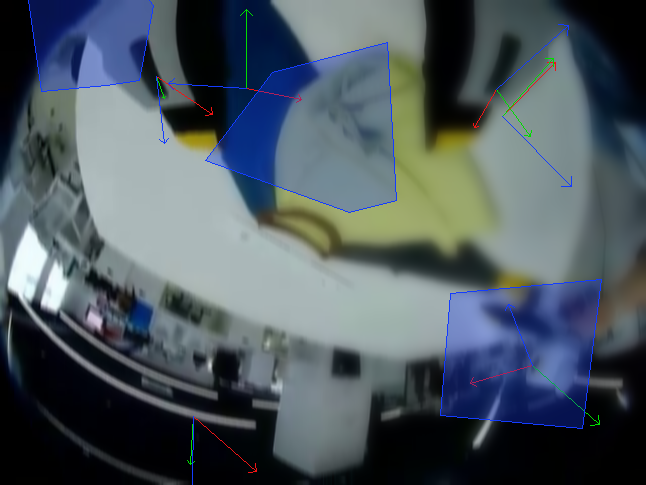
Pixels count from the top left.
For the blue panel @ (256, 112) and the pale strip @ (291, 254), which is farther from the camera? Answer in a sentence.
Between the blue panel @ (256, 112) and the pale strip @ (291, 254), the one lying at greater depth is the pale strip.
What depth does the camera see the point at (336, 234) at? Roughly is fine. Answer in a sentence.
The point at (336, 234) appears at a camera distance of 0.33m.
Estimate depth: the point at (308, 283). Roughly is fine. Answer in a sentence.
From where the picture was taken, the point at (308, 283) is about 0.48m away.
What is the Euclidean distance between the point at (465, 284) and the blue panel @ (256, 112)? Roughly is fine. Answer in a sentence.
The distance separating the point at (465, 284) and the blue panel @ (256, 112) is roughly 0.52m.
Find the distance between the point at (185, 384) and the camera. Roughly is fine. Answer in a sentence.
The picture puts the point at (185, 384) at a depth of 3.70m.
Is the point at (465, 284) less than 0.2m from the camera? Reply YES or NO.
NO
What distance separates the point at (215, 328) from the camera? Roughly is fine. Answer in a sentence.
The camera is separated from the point at (215, 328) by 2.27m.
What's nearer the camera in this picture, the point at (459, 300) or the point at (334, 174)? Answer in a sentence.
Between the point at (459, 300) and the point at (334, 174), the one that comes first in depth is the point at (334, 174).
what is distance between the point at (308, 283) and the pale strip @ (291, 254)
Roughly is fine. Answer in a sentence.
From the point at (308, 283) to the pale strip @ (291, 254) it is 0.12m.
